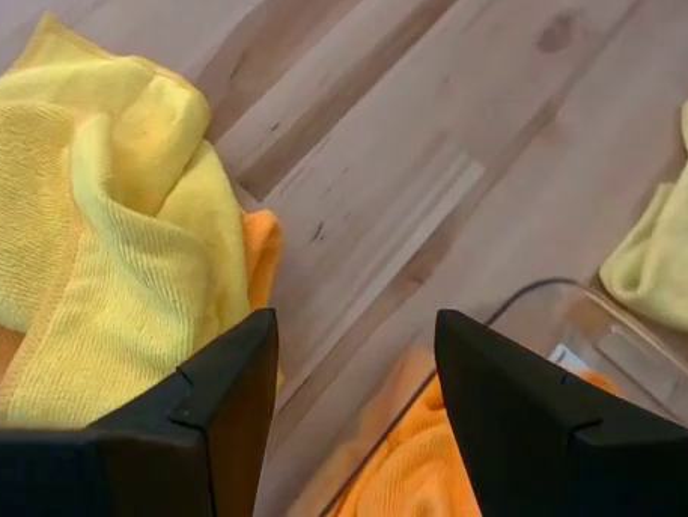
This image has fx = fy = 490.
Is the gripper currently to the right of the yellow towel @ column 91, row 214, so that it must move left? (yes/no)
Yes.
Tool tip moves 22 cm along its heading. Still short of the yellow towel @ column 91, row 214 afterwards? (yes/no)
No.
